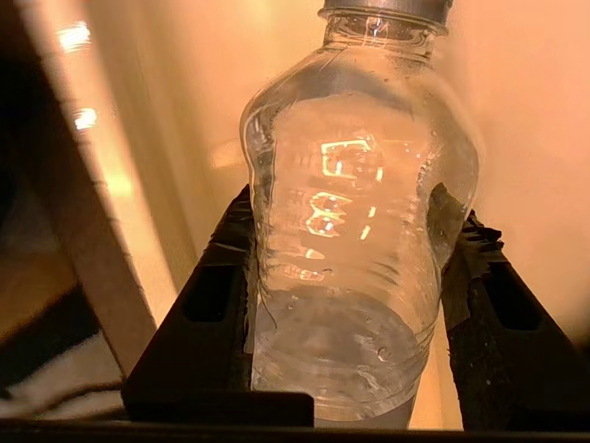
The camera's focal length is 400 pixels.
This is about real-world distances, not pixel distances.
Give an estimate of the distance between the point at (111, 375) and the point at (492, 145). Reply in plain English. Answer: Around 78.3 cm, point to point.
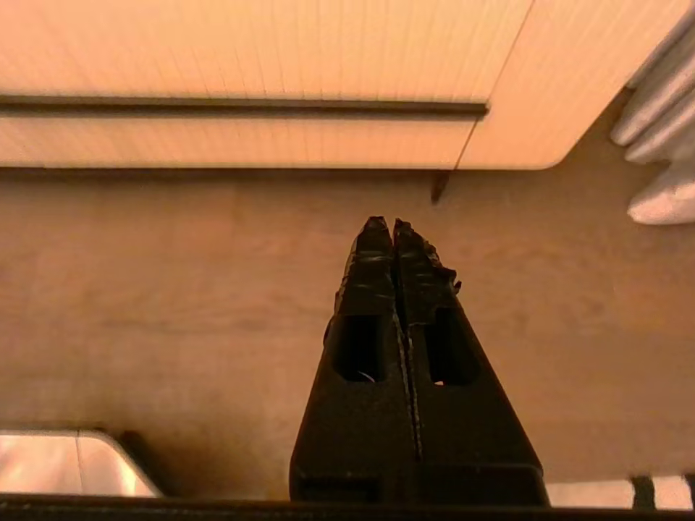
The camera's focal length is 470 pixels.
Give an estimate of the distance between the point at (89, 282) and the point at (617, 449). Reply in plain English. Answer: Around 80.6 cm, point to point.
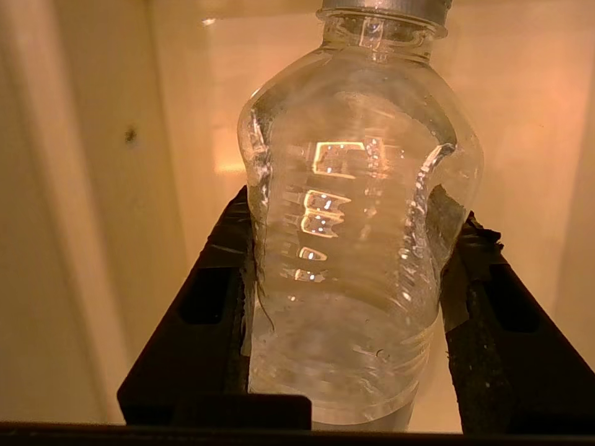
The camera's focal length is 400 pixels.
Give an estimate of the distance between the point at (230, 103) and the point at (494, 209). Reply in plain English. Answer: Around 13.4 cm, point to point.
